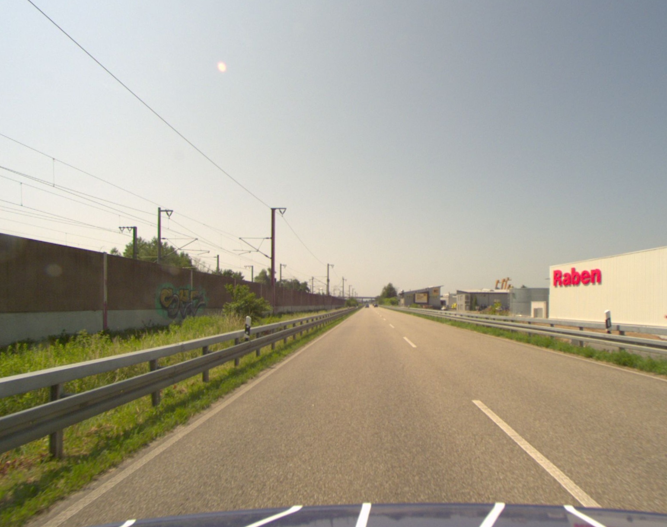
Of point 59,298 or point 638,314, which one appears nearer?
point 59,298

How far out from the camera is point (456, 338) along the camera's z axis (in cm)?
1751

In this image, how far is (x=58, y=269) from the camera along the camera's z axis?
544 inches

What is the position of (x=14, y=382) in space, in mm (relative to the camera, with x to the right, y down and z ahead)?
(-5532, 2112, 7218)

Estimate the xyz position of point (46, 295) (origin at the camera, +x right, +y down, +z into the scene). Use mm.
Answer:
(-8981, 1079, 13266)

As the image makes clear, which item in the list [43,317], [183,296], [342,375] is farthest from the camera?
[183,296]

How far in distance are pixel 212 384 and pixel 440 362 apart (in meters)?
5.80

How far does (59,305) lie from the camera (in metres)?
13.7

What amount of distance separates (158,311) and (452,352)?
14318 millimetres

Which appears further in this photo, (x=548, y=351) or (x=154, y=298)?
(x=154, y=298)

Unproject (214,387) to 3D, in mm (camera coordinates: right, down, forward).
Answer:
(-2403, 2564, 8083)

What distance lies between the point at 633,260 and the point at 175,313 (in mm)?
42619

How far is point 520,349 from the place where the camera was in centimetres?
1304

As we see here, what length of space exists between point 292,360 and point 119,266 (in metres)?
9.41

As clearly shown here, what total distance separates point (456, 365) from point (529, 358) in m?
2.63

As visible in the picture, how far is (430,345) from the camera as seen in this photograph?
48.2 feet

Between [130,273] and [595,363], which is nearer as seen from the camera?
[595,363]

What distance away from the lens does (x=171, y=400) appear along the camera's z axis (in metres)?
7.09

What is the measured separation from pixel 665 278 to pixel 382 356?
36300 millimetres

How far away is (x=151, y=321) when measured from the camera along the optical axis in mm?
18955

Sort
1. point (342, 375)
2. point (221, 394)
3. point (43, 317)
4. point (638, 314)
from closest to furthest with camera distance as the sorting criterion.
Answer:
point (221, 394)
point (342, 375)
point (43, 317)
point (638, 314)

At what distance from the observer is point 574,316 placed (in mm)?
47628

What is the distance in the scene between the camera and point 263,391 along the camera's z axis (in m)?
7.68
